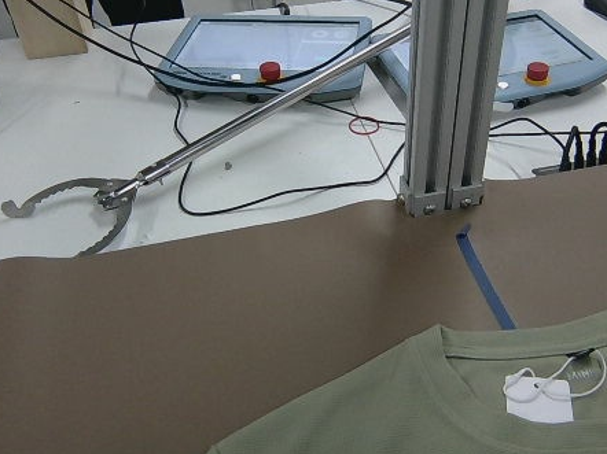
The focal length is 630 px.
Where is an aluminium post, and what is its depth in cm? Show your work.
Pixel: (459, 33)
Edge pixels: (413, 37), (503, 44)
Span in pixels = √((503 - 413)² + (44 - 37)²) = 90 px
True span ≈ 6.6 cm
Distance from the camera = focal length · true span / span in pixels = 630 · 6.6 / 90 = 46.2 cm
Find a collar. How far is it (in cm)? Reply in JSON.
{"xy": [563, 342], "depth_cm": 43.8}
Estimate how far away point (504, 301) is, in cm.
47.0
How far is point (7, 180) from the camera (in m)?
0.762
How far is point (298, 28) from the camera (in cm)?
101.9
